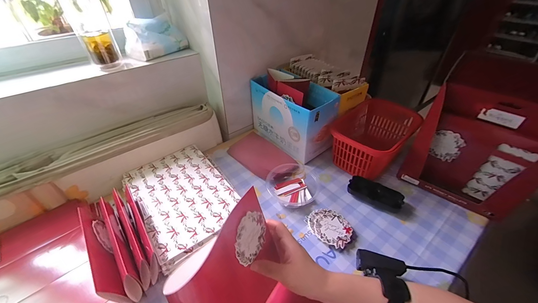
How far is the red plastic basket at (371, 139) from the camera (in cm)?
60.3
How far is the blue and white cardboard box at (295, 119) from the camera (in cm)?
64.4
